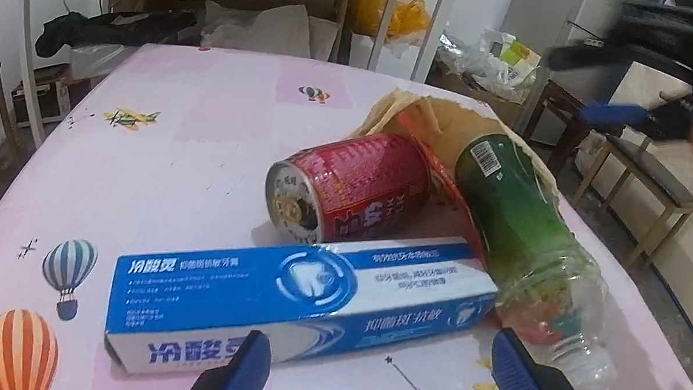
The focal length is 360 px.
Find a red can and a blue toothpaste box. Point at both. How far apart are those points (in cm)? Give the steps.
Red can: pixel (356, 188), depth ≈ 19.0 cm
Blue toothpaste box: pixel (179, 311), depth ≈ 13.2 cm
Gap across the image ≈ 9.3 cm
Depth gap = 19.0 − 13.2 = 5.8 cm
Distance = √(gap across the image² + depth gap²) = √(9.3² + 5.8²) = 11.0 cm
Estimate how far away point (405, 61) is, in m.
1.50
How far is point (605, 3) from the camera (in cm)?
121.7
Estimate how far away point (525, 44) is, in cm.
167.2
